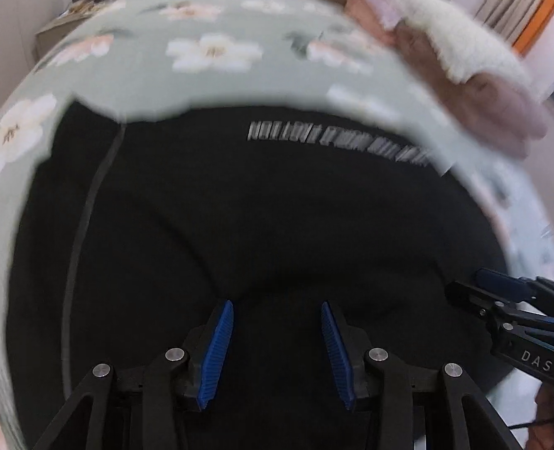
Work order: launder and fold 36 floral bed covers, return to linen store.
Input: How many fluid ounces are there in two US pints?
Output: There are 32 US fluid ounces in two US pints.
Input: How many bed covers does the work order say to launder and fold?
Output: The work order says to launder and fold 36 bed covers.
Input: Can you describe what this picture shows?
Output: A gripper with blue-padded fingers is held over a black fabric item lying on a pale green floral cover, with some soft pink and white items in the background.
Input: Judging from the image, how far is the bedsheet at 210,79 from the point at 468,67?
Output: About 70.6cm.
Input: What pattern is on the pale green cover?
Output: Large flowers
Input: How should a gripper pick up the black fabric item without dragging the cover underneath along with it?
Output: Pinch only a raised fold of the black fabric and lift it gently straight up.
